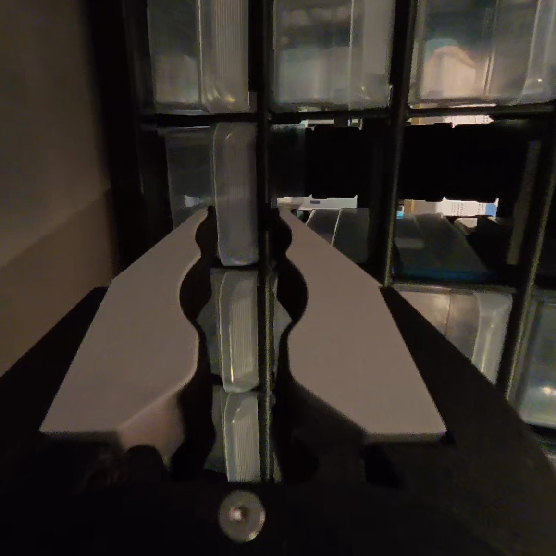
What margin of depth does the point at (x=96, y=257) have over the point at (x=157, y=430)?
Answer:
80 millimetres
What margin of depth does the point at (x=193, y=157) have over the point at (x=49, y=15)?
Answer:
37 millimetres
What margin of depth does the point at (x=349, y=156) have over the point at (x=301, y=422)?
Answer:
81 millimetres
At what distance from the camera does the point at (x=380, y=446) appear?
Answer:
66 millimetres
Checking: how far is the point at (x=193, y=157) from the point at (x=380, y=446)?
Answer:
122 millimetres
